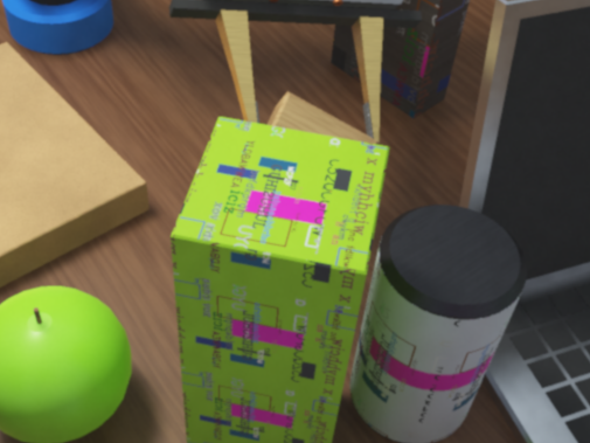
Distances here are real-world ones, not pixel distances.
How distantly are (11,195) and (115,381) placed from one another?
0.17 metres

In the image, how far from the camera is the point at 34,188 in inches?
19.78

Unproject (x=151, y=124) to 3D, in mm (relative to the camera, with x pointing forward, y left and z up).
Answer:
(589, 104, 70)

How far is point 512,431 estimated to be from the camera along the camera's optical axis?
43.7cm

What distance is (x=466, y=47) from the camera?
67.8cm

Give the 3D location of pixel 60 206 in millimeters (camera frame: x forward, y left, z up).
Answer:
(494, 143, 9)

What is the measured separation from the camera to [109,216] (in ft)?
1.67

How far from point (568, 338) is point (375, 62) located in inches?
7.65

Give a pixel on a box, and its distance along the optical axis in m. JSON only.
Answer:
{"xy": [271, 298], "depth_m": 0.292}

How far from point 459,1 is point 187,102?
20.7 cm

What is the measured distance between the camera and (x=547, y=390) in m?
0.44

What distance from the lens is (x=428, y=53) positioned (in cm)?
56.7

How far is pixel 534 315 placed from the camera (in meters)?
0.48

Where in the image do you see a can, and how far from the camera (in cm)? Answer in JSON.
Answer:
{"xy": [434, 320], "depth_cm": 34.6}

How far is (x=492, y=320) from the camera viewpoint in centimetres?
34.9

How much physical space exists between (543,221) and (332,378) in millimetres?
194
